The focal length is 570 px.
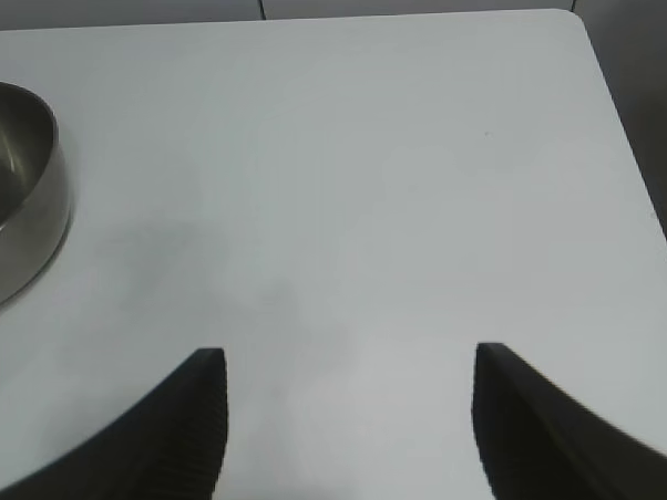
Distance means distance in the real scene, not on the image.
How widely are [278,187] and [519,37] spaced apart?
1.035 ft

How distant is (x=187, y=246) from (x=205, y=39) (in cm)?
29.3

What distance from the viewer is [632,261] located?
397mm

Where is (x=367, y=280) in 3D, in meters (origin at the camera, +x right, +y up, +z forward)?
(0.024, -0.021, 0.396)

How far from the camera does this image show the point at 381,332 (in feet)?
1.21

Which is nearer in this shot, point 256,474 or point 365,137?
point 256,474

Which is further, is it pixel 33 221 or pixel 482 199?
pixel 482 199

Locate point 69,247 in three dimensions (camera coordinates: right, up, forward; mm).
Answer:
(-196, 2, 428)

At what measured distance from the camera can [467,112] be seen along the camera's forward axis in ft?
1.67

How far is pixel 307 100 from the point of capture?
53.3cm

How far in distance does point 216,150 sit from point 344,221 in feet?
0.46

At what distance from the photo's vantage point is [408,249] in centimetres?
41.2

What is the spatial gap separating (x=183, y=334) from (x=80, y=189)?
17.6 centimetres

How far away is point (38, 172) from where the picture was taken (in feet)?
1.49

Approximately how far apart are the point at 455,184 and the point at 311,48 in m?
0.24

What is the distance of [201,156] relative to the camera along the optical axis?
488 mm

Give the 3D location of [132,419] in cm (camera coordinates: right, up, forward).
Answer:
(-3.1, -2.6, 9.0)

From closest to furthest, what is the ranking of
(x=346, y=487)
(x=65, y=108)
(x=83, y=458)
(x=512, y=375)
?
(x=83, y=458) → (x=512, y=375) → (x=346, y=487) → (x=65, y=108)

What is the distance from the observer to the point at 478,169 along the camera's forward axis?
0.46 meters

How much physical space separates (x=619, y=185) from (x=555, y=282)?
0.12m

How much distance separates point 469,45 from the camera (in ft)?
1.90

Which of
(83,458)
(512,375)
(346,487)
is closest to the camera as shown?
(83,458)

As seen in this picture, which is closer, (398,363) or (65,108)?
(398,363)
